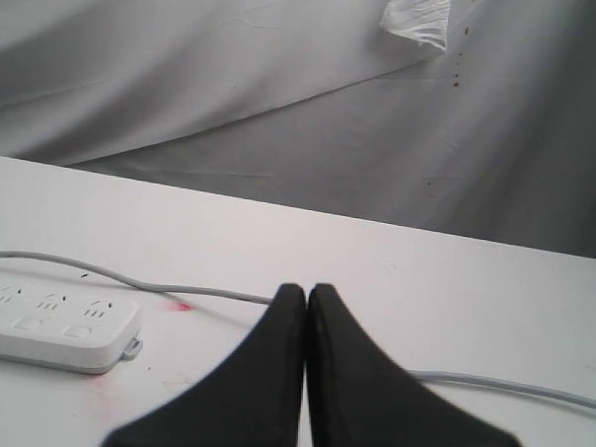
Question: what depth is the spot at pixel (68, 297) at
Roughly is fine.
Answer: ~44 cm

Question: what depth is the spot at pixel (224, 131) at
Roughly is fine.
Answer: ~127 cm

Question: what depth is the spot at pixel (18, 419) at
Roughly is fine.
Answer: ~35 cm

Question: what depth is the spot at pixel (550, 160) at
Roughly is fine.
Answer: ~119 cm

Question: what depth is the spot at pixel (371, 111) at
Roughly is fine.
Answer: ~120 cm

